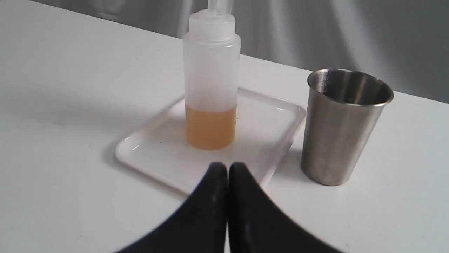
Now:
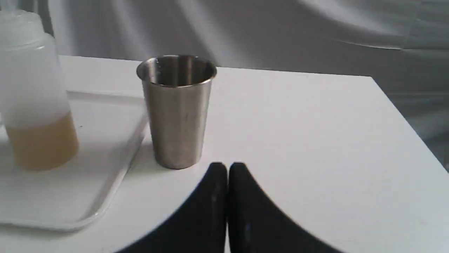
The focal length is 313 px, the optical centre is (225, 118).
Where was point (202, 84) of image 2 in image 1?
[374, 107]
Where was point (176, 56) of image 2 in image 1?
[350, 71]
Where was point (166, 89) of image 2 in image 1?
[334, 103]
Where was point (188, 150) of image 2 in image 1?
[339, 169]
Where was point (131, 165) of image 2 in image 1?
[278, 167]
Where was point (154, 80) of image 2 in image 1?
[320, 91]
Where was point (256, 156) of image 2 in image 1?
[413, 196]
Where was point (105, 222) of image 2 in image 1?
hidden
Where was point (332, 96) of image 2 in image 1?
out of view
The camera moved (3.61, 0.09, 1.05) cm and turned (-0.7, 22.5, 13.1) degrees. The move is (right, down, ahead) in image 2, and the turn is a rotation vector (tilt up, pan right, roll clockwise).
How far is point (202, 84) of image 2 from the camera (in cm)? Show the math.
Same point in image 1: (374, 107)
Lens distortion: small
Without the rotation = (374, 107) rotated by (0.7, -22.5, -13.1) degrees = (236, 87)
Shift in x = 236 - 202 = 34 px
Pixels from centre = 236 - 225 = 11 px
Depth = (focal length · move right - pixels from centre · move ahead) / shift = (313 · 3.61 - 11 · 1.05) / 34 = (1129.93 - 11.55) / 34 = 1118.38 / 34 = 32.9 cm
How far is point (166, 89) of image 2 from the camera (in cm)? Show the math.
Same point in image 1: (334, 103)
Lens distortion: small
Without the rotation = (334, 103) rotated by (0.7, -22.5, -13.1) degrees = (202, 91)
Shift in x = 202 - 166 = 36 px
Pixels from centre = 202 - 225 = -23 px
Depth = (focal length · move right - pixels from centre · move ahead) / shift = (313 · 3.61 - (-23) · 1.05) / 36 = (1129.93 - (-24.15)) / 36 = 1154.08 / 36 = 32.1 cm
